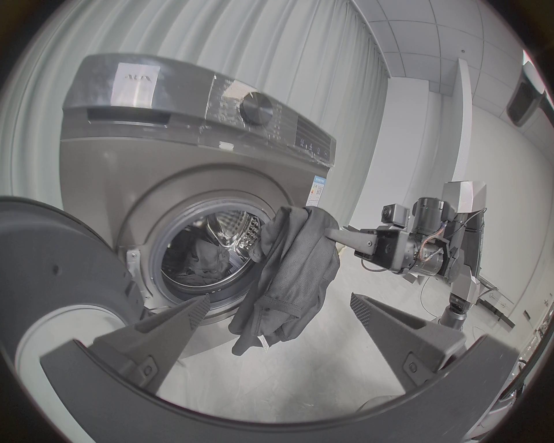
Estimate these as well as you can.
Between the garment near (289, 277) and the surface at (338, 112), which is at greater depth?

surface at (338, 112)

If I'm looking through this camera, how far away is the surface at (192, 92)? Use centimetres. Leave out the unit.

15.1

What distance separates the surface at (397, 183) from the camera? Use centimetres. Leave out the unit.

186.8

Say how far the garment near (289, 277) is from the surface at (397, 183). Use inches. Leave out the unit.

101.0

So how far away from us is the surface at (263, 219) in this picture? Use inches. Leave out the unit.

14.0

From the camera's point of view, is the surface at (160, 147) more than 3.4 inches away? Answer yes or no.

yes

